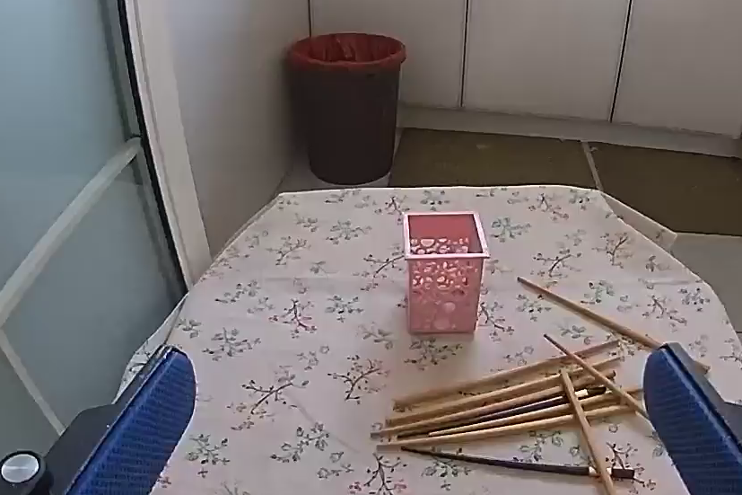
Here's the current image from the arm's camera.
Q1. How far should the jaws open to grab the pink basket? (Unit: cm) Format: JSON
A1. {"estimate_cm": 7.0}

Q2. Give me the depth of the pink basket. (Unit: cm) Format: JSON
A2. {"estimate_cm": 52.3}

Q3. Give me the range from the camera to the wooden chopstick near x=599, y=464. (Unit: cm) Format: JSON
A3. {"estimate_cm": 40.4}

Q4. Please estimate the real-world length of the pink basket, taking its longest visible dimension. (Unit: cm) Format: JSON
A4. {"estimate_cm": 12.0}

